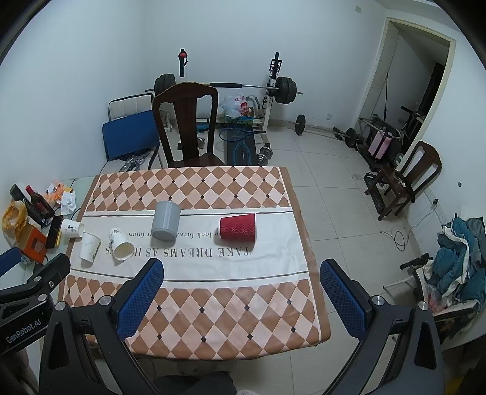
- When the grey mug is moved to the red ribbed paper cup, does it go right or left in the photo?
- Right
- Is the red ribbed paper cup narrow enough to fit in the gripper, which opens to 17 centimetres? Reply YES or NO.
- YES
